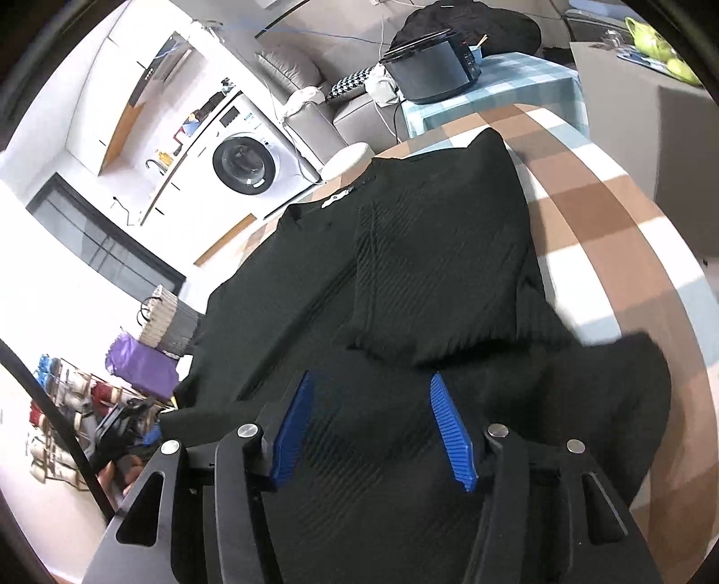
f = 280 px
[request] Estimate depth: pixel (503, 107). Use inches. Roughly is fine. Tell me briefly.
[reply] Looks like 14 in.
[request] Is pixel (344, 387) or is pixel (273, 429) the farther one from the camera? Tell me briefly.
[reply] Pixel (344, 387) is the farther one.
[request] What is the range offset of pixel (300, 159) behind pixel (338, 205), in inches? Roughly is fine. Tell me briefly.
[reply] Just about 57 in.
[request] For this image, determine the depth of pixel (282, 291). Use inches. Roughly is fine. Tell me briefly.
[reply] It's 14 in away.
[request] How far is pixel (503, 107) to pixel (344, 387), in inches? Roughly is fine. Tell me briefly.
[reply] ~20 in
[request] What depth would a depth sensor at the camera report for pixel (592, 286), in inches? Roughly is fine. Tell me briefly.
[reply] Approximately 7 in.
